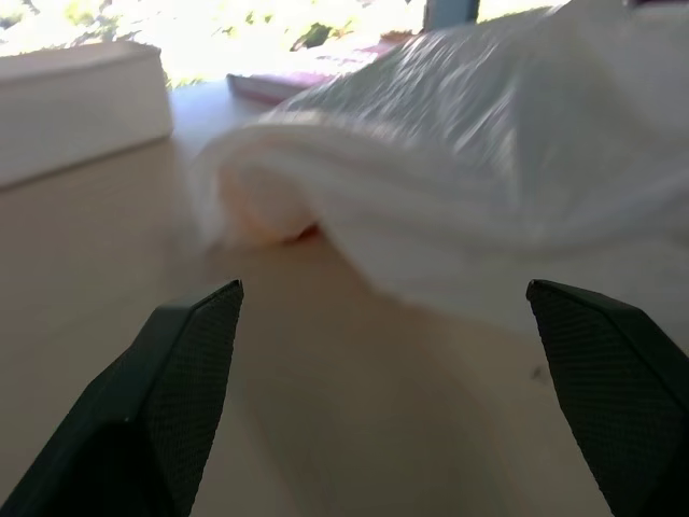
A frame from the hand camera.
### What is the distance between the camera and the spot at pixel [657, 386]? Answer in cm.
Somewhere near 6.1 cm.

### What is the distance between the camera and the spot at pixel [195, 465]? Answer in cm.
Somewhere near 7.1 cm.

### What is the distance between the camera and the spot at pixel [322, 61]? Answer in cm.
Somewhere near 62.8 cm.

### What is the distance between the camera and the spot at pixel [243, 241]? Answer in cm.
Somewhere near 26.0 cm.

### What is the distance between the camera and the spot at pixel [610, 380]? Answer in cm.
Somewhere near 7.1 cm.

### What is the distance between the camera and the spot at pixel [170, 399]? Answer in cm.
Somewhere near 6.3 cm.

